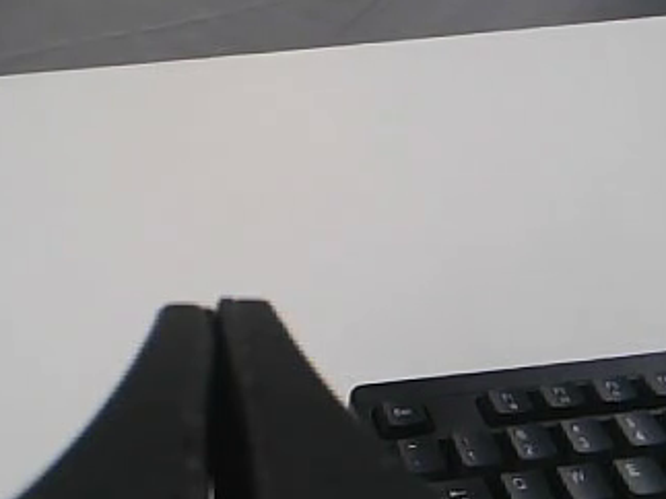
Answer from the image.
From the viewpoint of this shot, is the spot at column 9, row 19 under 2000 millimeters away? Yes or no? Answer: Yes.
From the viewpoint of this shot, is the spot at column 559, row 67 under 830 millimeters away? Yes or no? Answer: Yes.
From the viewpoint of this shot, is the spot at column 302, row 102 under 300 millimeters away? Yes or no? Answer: No.
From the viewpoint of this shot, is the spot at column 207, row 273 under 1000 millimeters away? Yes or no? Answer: Yes.
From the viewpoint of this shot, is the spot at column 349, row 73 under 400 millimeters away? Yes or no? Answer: No.
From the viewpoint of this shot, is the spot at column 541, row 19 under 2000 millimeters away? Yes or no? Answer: Yes.
